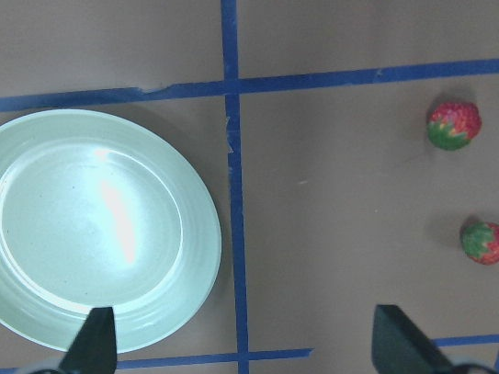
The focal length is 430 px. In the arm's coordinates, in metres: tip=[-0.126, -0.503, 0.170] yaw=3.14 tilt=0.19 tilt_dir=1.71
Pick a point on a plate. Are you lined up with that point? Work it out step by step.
Plate: at (77, 212)
Where the gripper would land: (225, 176)
Error right in the image ~ -0.111 m
Error up in the image ~ -0.023 m
Image right, in the arm's axes = (cos(yaw), sin(yaw)) = (cos(3.14), sin(3.14)) = (-1.000, 0.002)
Image up, in the arm's axes = (-sin(yaw), cos(yaw)) = (-0.002, -1.000)
Move = error right * image right + error up * image up = -0.111 * (-1.000, 0.002) + (-0.023) * (-0.002, -1.000) = (0.111, 0.023) m
Goal = tip + move = (-0.126, -0.503) + (0.111, 0.023) = (-0.015, -0.480) m
Length of the move = sqrt(0.111**2 + 0.023**2) = 0.113 m
Lined up (within 0.02 m)? 0.113 >= 0.02, so no
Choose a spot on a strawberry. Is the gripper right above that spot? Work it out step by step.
Strawberry: at (455, 121)
Where the gripper would land: (225, 176)
Error right in the image ~ 0.149 m
Error up in the image ~ 0.041 m
Image right, in the arm's axes = (cos(yaw), sin(yaw)) = (cos(3.14), sin(3.14)) = (-1.000, 0.002)
Image up, in the arm's axes = (-sin(yaw), cos(yaw)) = (-0.002, -1.000)
Move = error right * image right + error up * image up = 0.149 * (-1.000, 0.002) + 0.041 * (-0.002, -1.000) = (-0.149, -0.041) m
Goal = tip + move = (-0.126, -0.503) + (-0.149, -0.041) = (-0.275, -0.544) m
Length of the move = sqrt((-0.149)**2 + (-0.041)**2) = 0.155 m
Lined up (within 0.02 m)? 0.155 >= 0.02, so no
